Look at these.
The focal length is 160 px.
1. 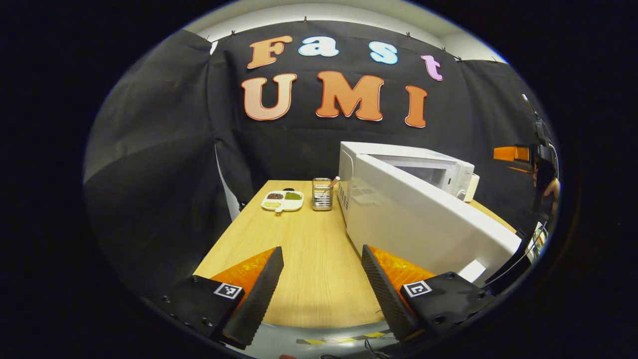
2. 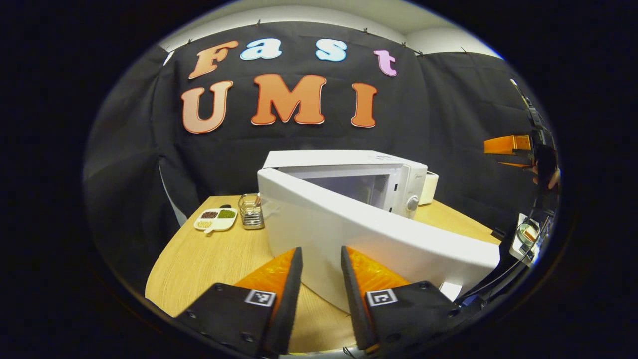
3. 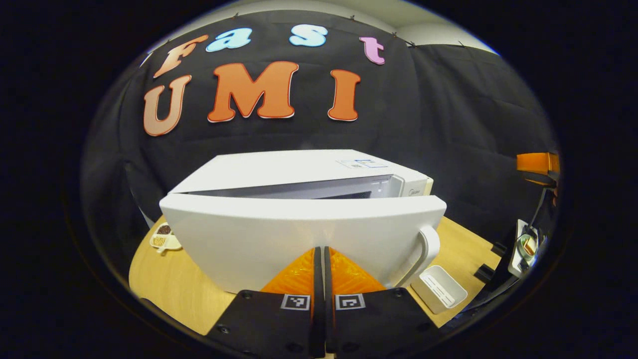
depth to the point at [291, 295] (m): 0.07
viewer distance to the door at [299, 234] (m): 0.13
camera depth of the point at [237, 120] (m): 0.54
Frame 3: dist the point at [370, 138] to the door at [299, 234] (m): 0.78
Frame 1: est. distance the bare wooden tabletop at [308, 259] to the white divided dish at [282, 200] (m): 0.32
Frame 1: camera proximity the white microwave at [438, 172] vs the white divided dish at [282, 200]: white microwave
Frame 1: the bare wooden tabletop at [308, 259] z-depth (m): 0.35
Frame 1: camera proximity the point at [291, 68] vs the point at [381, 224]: point at [381, 224]
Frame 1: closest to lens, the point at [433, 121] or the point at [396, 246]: point at [396, 246]
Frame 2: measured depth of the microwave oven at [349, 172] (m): 0.34
